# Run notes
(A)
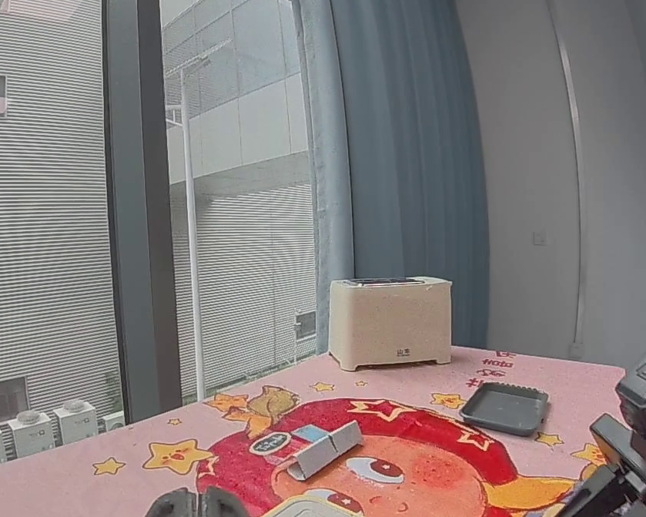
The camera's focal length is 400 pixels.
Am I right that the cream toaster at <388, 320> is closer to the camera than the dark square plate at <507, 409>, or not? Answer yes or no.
No
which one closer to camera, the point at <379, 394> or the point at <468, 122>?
point at <379, 394>
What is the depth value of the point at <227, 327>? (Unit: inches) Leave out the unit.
45.4
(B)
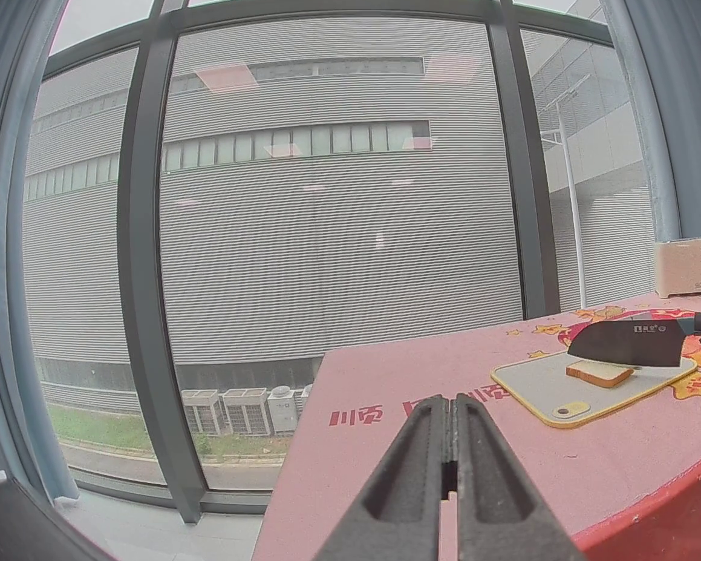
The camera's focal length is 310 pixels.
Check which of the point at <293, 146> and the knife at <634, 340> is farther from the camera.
point at <293, 146>
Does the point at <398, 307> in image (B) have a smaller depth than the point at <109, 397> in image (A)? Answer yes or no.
No
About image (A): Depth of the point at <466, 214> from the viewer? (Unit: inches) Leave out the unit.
95.1
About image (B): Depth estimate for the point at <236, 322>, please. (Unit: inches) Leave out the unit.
47.0
